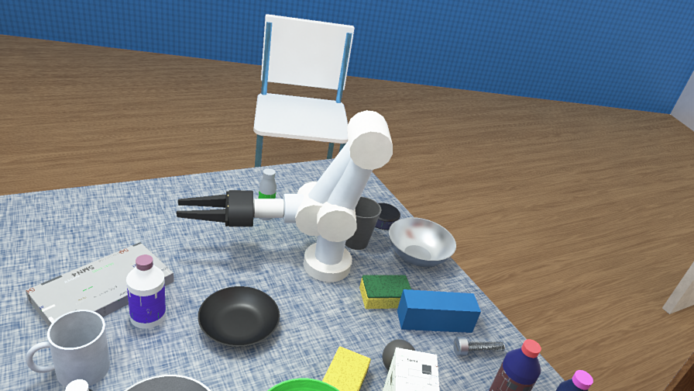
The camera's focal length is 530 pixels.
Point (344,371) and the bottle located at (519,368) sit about 31.1 centimeters from each other.
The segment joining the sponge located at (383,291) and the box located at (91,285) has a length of 59.9 centimeters.
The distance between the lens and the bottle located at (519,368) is 92.5 centimeters.
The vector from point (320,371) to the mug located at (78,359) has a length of 41.8 centimeters.
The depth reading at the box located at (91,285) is 105.0 centimeters.
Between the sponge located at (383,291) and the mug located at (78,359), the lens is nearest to the mug.
